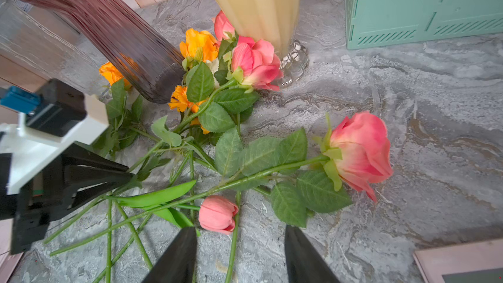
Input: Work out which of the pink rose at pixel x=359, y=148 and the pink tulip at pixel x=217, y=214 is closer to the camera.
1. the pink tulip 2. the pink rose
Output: 2.
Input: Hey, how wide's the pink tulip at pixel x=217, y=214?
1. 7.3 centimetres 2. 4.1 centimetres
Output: 2.
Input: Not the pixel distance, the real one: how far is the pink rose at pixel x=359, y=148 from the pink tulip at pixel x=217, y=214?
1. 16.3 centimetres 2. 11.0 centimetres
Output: 1.
